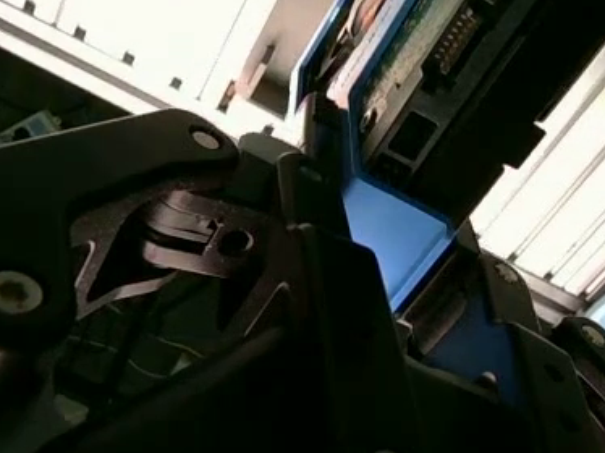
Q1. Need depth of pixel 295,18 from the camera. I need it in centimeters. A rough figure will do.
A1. 46 cm

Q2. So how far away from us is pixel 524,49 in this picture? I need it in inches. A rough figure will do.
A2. 5 in

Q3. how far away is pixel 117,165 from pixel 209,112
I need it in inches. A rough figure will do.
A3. 17 in

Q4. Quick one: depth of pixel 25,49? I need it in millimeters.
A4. 490 mm

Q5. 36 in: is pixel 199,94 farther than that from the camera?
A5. no

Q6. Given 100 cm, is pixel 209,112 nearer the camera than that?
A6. yes

